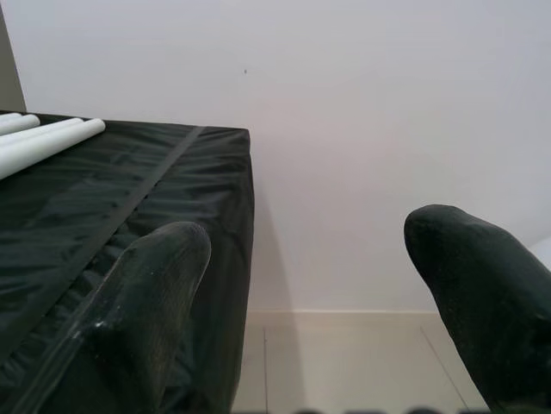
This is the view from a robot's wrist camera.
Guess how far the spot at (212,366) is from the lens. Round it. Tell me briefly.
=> In camera coordinates, the spot at (212,366) has a depth of 21 centimeters.
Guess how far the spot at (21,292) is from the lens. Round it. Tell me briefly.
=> In camera coordinates, the spot at (21,292) has a depth of 23 centimeters.
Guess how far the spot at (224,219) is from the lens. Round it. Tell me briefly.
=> In camera coordinates, the spot at (224,219) has a depth of 35 centimeters.
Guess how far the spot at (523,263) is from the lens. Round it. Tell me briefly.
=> In camera coordinates, the spot at (523,263) has a depth of 7 centimeters.
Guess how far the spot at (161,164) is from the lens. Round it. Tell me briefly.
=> In camera coordinates, the spot at (161,164) has a depth of 49 centimeters.
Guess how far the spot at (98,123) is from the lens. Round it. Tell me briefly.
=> In camera coordinates, the spot at (98,123) has a depth of 64 centimeters.
